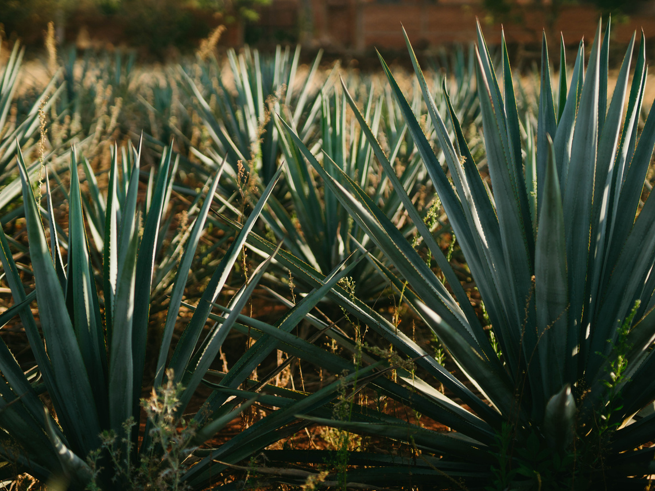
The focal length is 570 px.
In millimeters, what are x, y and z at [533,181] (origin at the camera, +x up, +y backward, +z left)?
(162, -1446, -522)

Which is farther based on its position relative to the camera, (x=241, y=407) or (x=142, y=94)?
(x=142, y=94)

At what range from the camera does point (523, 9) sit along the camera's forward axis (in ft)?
79.3

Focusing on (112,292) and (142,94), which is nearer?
(112,292)

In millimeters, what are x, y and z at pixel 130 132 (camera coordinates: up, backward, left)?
(870, -4432, 1508)

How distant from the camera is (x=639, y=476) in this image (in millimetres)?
1211

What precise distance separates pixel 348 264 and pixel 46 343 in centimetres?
123

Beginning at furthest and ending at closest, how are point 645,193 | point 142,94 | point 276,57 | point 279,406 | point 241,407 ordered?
point 142,94
point 276,57
point 645,193
point 279,406
point 241,407

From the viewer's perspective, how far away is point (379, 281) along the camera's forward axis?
2397 mm

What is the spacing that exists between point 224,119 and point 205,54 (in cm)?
90

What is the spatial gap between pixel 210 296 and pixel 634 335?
85cm

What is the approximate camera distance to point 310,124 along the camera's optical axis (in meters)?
3.26

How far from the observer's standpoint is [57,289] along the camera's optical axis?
108cm

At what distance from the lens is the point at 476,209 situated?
4.29 ft

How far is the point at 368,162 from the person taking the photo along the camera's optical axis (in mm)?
2466

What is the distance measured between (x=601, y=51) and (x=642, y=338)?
652mm

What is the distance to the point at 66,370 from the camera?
3.70ft

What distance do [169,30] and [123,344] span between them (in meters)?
24.7

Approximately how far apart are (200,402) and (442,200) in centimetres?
135

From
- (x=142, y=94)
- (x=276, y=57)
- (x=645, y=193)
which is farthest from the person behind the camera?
(x=142, y=94)

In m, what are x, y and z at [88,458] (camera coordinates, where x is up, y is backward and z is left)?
(-0.37, -1.00, 0.41)

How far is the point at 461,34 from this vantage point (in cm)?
2619

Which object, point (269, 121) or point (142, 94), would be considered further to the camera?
point (142, 94)
